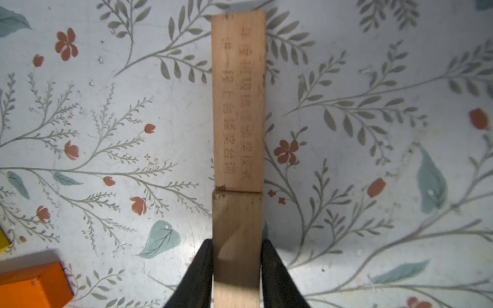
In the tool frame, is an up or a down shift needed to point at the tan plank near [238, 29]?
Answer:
Go up.
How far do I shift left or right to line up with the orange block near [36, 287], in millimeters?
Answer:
136 mm to the left, approximately.
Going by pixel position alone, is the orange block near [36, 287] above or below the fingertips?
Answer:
In the picture, the orange block near [36, 287] is below the fingertips.
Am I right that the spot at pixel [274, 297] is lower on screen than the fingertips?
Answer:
Yes.
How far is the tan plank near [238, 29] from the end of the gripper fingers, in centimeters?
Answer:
10 cm in a straight line.
